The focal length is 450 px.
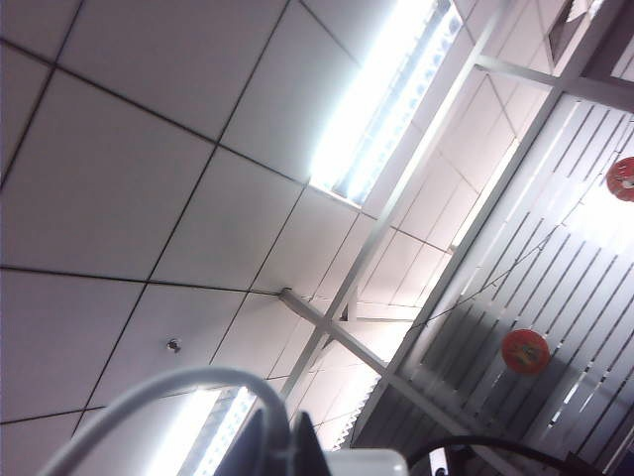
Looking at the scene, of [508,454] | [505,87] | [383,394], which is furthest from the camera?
[505,87]

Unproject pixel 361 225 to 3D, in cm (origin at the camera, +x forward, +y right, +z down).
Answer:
(249.8, 19.7, -7.6)

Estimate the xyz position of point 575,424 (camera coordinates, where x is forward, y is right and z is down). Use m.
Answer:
(1.567, 0.865, 0.644)

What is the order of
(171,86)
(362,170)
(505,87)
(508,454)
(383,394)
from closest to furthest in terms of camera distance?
(171,86) → (508,454) → (383,394) → (362,170) → (505,87)

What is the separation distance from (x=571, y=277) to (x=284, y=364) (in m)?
1.566

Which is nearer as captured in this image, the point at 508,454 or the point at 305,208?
the point at 508,454

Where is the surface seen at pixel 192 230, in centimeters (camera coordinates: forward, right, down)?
(166.2, -49.1, -3.2)

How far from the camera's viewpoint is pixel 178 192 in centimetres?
154.3

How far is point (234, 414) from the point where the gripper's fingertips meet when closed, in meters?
2.568

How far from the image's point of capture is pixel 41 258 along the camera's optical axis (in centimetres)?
130.8

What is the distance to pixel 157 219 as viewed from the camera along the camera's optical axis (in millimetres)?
1529

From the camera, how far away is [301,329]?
8.340 ft

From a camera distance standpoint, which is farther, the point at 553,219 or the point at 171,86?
the point at 553,219

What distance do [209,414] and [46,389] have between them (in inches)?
36.44

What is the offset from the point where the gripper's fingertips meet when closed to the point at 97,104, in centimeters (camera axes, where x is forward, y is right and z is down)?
(113.1, -60.9, -40.2)

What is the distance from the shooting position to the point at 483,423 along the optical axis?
1.731 m

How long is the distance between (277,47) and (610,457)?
5.839ft

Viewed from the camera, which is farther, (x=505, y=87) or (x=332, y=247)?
(x=505, y=87)

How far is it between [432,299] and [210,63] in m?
1.238

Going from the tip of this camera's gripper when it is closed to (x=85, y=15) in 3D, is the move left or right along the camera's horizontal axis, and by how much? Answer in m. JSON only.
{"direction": "left", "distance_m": 0.581}

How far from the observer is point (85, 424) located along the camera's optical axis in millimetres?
1714

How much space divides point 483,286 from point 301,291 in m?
0.944

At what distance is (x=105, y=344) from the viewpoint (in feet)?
5.285

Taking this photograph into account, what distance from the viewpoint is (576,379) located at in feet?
5.214

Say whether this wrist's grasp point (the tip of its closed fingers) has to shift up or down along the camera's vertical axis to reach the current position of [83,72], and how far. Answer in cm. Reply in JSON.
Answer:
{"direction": "up", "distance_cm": 46.7}

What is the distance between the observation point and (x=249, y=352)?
89.53 inches

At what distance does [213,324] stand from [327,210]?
2.477 feet
